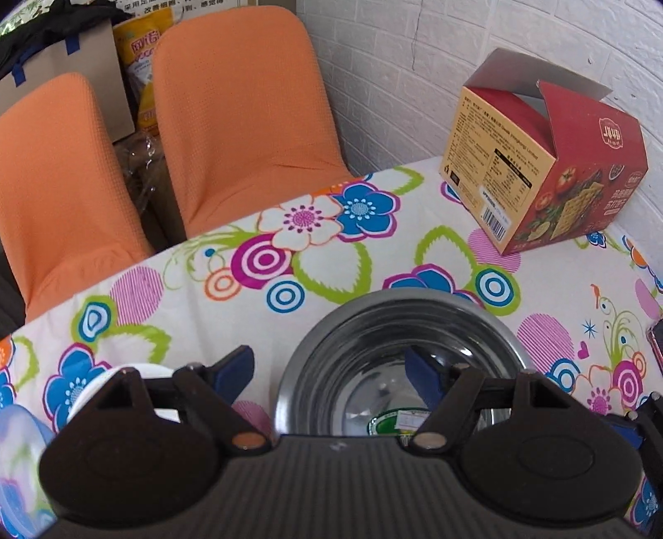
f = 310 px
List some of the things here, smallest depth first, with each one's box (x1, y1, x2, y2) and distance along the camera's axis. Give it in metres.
1. metal bowl: [275, 288, 532, 436], 0.145 m
2. brown cardboard box: [440, 49, 648, 254], 0.182 m
3. orange chair: [153, 6, 352, 238], 0.576 m

